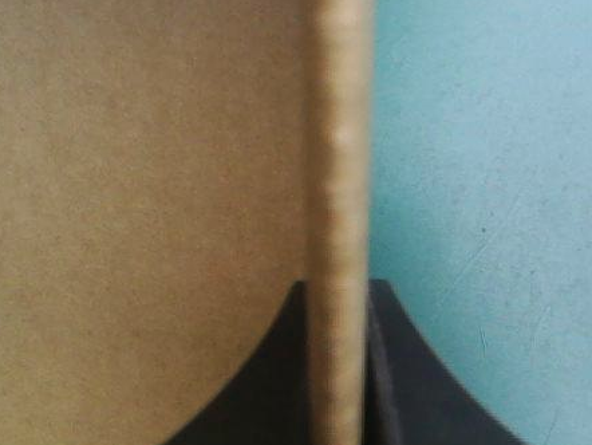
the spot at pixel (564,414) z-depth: 12.7 in
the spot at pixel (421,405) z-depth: 3.2 in
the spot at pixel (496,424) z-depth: 3.0 in
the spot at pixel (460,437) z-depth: 2.9 in
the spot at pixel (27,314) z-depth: 7.7 in
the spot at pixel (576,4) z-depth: 14.0 in
